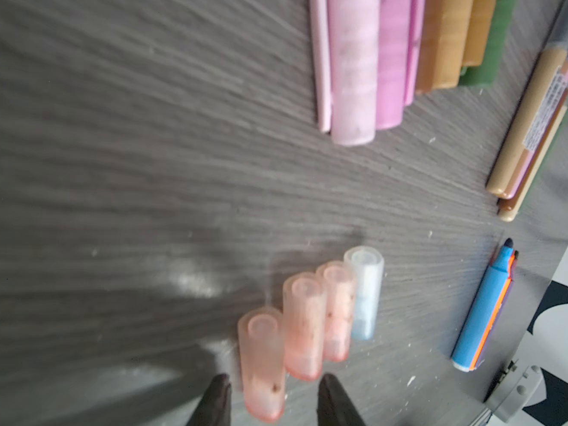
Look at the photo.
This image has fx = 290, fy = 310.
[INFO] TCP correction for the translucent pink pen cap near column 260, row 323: left by 0.003 m, then up by 0.019 m
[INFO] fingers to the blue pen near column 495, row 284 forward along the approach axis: 0.139 m
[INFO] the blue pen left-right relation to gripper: right
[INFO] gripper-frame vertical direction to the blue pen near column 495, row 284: down
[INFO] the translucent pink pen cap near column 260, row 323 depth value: 0.096 m
